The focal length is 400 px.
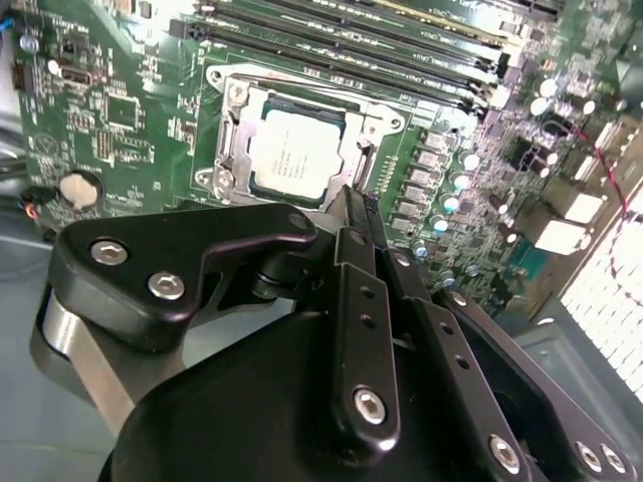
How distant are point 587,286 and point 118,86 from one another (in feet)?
0.86

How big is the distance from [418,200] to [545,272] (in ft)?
0.29

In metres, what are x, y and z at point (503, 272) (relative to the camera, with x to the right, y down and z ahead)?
(0.119, 0.022, 0.258)

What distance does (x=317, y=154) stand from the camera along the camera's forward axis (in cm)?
20.9

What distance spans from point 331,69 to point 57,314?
16.3 centimetres

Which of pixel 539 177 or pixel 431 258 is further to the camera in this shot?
pixel 431 258

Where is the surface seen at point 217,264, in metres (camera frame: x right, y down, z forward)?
(-0.024, 0.006, 0.092)

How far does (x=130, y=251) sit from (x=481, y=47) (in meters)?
0.18

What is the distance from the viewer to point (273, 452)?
59 mm

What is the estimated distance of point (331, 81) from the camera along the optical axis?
196 millimetres

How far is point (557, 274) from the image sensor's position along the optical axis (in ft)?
0.75

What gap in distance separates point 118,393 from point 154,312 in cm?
1.4

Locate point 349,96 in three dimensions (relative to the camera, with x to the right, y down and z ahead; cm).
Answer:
(1.4, -7.1, 20.0)

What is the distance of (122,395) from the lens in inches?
2.56

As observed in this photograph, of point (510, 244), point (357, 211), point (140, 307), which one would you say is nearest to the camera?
point (140, 307)

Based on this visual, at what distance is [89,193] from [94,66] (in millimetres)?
68

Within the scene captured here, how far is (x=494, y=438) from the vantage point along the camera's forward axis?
68mm

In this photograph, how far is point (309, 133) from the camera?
7.99 inches

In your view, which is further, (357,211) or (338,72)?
(338,72)

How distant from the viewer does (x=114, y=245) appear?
76 mm

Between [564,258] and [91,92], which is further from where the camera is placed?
[564,258]

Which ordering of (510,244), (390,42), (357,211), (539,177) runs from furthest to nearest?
(510,244) → (539,177) → (390,42) → (357,211)

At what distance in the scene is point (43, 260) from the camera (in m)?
0.23
